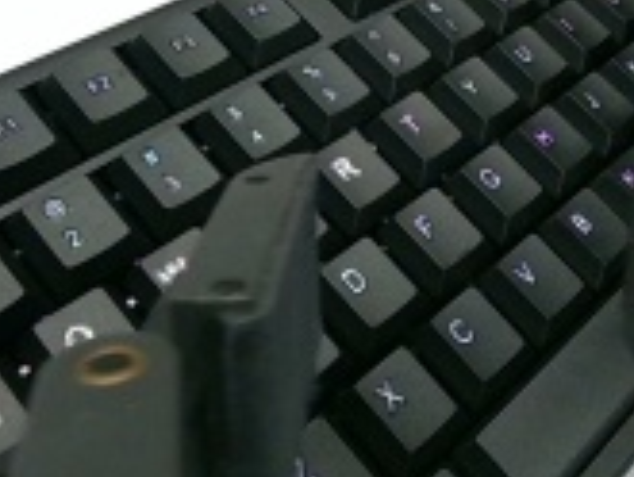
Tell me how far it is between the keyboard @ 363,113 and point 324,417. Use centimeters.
6.4 cm
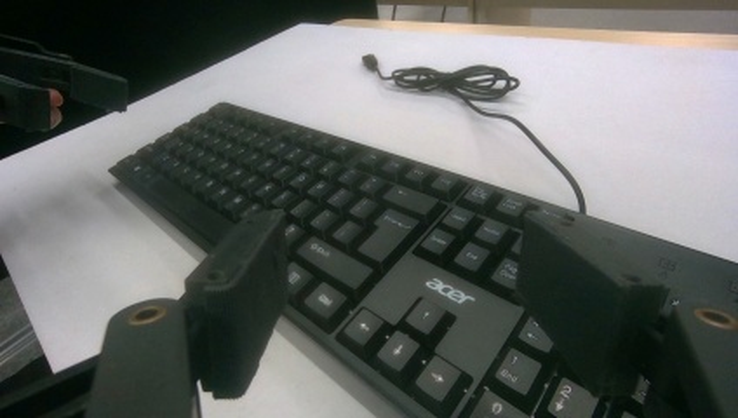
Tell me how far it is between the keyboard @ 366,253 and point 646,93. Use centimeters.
26.5 cm
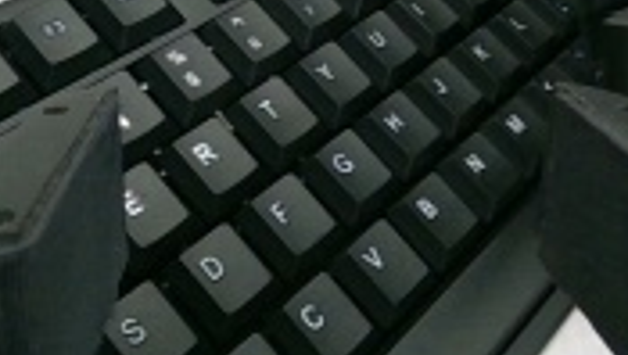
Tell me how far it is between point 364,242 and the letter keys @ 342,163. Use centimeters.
1.8 cm
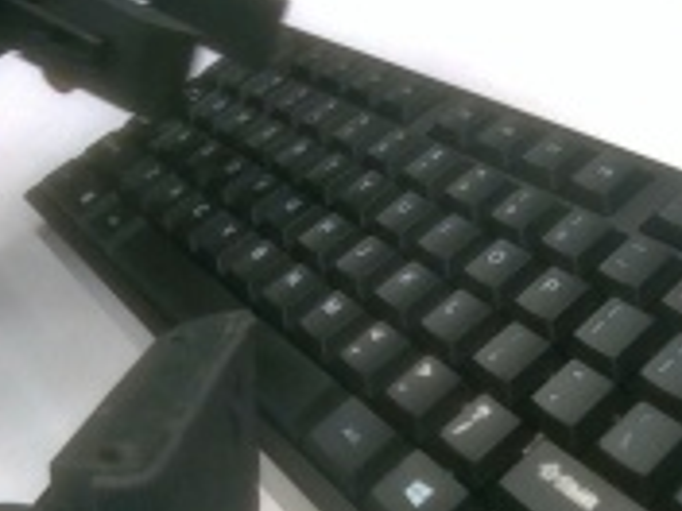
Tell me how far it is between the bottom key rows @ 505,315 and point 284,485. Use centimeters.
6.9 cm
